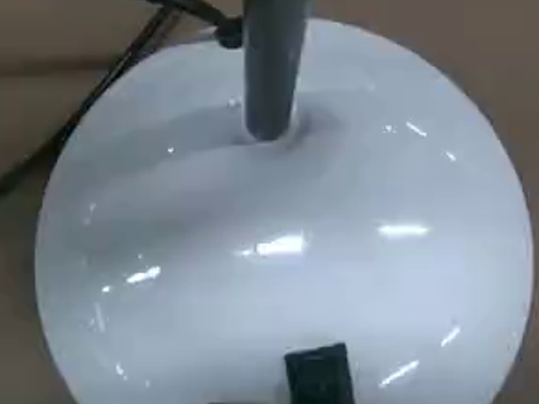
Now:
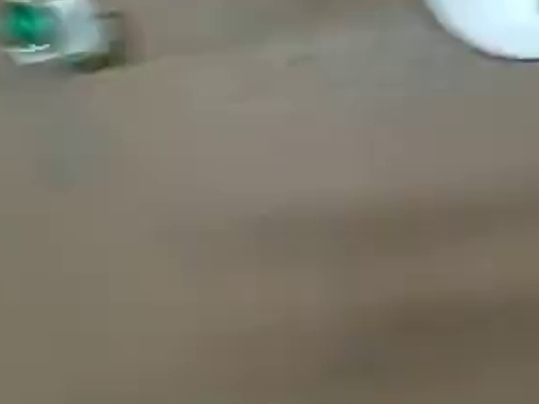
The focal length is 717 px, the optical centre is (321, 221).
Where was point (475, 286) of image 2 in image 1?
out of view
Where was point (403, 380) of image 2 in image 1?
out of view
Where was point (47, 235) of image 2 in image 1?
out of view
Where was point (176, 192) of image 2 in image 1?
out of view
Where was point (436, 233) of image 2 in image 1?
out of view
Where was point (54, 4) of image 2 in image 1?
out of view
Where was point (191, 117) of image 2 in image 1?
out of view
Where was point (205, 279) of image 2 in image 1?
out of view
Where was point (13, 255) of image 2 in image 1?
out of view
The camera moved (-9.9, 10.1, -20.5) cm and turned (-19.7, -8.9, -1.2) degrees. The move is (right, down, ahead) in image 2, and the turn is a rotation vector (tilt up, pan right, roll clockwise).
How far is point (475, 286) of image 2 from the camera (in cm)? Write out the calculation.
Same point in image 1: out of view, so can't triangulate
Depth ≈ 44.0 cm
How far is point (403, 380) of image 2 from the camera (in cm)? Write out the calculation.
Same point in image 1: out of view, so can't triangulate
Depth ≈ 45.4 cm
